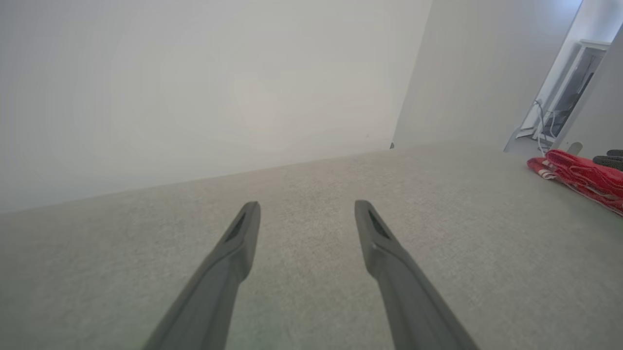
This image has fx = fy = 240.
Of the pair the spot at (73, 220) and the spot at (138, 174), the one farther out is the spot at (138, 174).
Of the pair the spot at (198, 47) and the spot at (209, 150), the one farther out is the spot at (209, 150).
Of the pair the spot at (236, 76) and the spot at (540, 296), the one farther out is the spot at (236, 76).
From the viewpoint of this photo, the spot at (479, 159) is 0.436 m away.
